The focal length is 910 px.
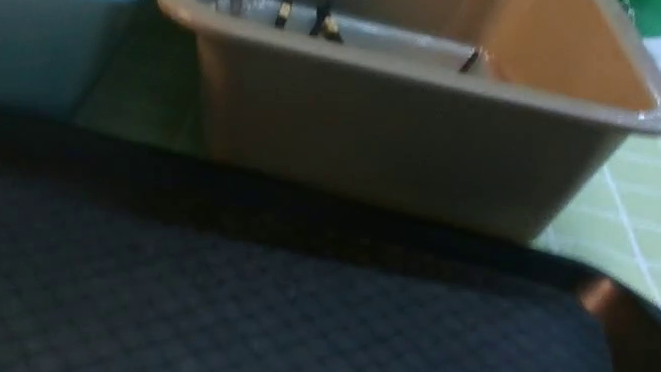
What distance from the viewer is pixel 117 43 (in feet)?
1.390

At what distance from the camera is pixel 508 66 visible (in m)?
0.564

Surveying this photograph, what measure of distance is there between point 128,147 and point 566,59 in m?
0.224

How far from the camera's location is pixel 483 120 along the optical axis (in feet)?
1.187

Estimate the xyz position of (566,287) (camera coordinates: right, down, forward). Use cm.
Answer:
(10.0, 4.3, 38.2)

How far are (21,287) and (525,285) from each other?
200mm

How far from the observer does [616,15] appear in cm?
43.6

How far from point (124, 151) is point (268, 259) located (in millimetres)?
80

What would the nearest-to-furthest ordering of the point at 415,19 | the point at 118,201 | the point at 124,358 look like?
1. the point at 124,358
2. the point at 118,201
3. the point at 415,19

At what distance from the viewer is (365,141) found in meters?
0.377

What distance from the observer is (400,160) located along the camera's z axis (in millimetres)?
384

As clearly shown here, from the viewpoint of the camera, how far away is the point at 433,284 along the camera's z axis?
1.218ft

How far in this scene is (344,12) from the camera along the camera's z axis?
613mm

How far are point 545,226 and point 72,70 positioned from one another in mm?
221

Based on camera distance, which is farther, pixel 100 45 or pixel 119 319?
pixel 100 45

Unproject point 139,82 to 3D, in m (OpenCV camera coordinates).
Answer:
(-0.099, -0.054, 0.478)

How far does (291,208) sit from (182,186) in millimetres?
48

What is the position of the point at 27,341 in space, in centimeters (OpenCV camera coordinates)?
(-10.1, 5.2, 30.5)

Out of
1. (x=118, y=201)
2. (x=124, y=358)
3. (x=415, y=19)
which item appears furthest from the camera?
(x=415, y=19)

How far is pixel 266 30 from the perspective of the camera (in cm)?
34.8

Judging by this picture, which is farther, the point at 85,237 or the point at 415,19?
the point at 415,19

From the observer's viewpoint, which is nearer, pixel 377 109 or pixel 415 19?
pixel 377 109

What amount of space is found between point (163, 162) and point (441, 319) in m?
0.135
